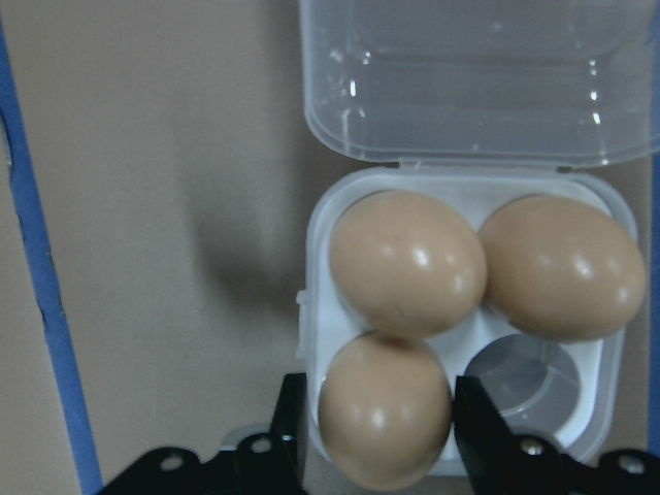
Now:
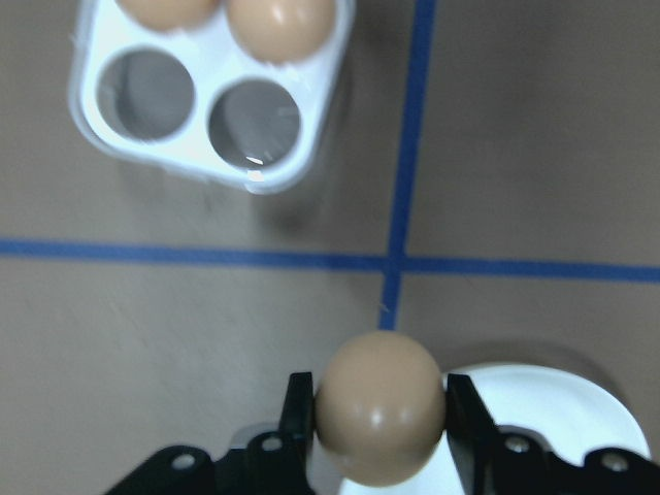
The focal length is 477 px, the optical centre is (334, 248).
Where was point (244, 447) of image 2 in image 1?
on the gripper
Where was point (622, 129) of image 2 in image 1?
out of view
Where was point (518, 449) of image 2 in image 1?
on the gripper
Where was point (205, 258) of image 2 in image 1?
out of view
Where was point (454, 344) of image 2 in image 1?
out of view
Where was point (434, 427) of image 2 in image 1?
moved
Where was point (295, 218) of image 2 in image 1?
hidden
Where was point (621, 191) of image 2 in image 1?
out of view
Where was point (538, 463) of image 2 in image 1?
on the gripper
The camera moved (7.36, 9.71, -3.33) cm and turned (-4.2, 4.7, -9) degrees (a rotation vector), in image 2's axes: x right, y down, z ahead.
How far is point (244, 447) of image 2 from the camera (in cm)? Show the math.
In image 1: it moves with the camera, so can't triangulate
Depth: about 11.0 cm
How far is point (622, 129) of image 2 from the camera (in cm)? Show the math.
In image 1: out of view, so can't triangulate
Depth: about 24.2 cm
